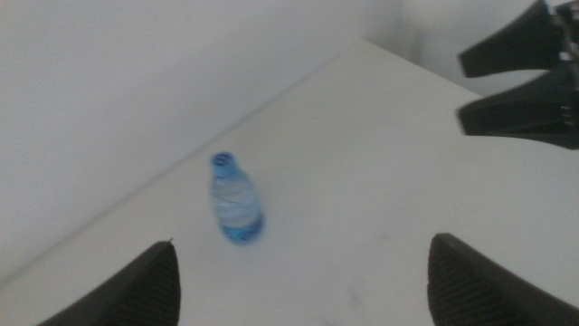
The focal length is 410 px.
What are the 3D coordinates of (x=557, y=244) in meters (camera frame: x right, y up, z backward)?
(0.368, -0.111, -0.574)

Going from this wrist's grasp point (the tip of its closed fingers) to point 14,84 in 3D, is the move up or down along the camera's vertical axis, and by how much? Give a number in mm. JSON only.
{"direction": "up", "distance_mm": 120}

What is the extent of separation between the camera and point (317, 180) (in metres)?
0.677

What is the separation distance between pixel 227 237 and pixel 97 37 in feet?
1.052

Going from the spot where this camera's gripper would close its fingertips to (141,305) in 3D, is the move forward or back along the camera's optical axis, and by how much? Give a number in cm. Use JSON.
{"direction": "back", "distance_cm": 2.6}

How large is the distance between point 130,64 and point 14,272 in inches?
13.82

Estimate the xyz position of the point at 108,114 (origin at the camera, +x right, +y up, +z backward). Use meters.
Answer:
(-0.257, 0.070, -0.570)

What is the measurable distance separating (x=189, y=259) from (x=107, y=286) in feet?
1.759

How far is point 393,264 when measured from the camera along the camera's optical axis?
573 mm

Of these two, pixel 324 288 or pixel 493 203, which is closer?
pixel 324 288

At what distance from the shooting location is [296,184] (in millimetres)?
674

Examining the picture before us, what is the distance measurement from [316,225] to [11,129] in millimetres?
416

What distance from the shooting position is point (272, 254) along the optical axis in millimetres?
596

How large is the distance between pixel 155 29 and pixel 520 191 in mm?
586

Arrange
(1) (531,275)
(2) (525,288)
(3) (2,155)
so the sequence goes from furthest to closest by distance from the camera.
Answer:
(1) (531,275) → (3) (2,155) → (2) (525,288)

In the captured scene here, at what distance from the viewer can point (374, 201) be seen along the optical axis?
0.642 metres

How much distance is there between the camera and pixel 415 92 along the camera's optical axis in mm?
794

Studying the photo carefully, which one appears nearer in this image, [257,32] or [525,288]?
[525,288]

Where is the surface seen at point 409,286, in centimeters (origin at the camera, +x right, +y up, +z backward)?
(15.5, -16.3, -55.1)

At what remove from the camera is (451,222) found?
609 millimetres

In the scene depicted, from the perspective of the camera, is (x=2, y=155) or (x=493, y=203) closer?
(x=2, y=155)

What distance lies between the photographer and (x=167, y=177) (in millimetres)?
705

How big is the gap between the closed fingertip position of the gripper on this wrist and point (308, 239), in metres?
0.496

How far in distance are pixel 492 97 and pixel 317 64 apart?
0.610m

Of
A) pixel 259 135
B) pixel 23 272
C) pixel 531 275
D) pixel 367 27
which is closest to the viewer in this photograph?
pixel 531 275

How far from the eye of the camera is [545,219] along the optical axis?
0.600 metres

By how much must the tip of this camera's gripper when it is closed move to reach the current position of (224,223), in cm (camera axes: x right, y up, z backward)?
(-9.7, -4.9, -42.9)
